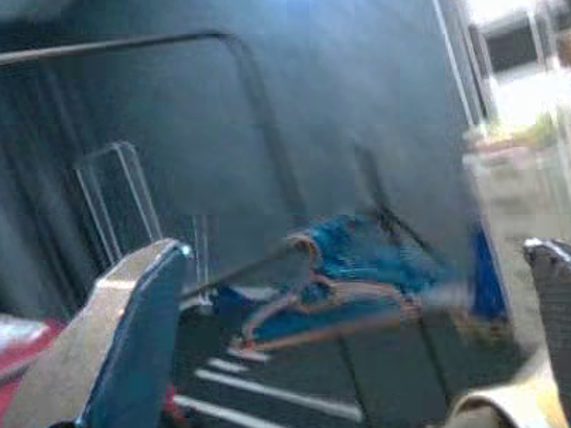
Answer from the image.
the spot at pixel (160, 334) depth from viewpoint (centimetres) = 8.9
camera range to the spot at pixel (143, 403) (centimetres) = 8.3
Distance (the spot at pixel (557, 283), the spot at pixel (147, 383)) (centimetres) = 6.9
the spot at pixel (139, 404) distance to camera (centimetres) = 8.1
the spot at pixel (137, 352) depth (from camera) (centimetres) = 8.2
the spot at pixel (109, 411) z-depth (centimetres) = 7.3
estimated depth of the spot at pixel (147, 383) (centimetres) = 8.3
